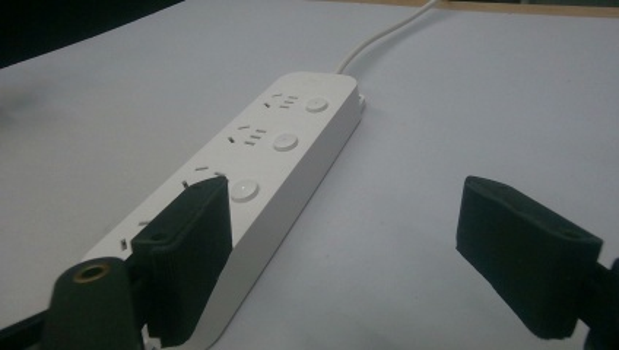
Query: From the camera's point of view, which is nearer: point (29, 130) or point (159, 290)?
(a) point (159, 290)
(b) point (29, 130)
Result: a
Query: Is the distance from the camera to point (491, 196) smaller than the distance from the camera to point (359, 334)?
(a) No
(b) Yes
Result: b
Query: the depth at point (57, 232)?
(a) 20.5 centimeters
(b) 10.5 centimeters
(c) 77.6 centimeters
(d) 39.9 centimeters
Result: a
